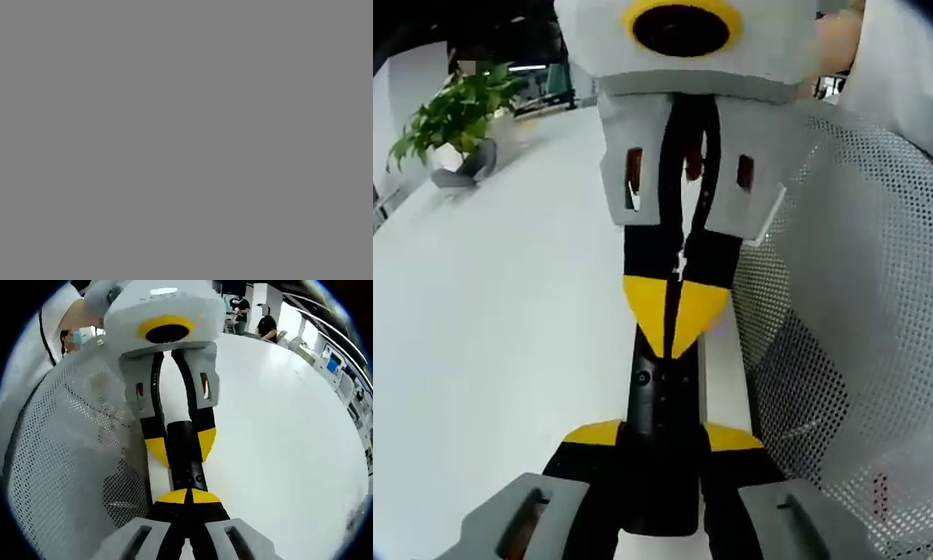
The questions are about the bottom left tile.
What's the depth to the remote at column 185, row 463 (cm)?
14.2 cm
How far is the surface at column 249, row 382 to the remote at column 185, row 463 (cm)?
24.3 cm
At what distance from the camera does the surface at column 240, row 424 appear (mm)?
188 mm
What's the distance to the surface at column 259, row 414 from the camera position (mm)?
199 mm
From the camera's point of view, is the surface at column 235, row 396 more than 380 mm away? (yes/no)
no
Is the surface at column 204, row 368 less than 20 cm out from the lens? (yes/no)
yes
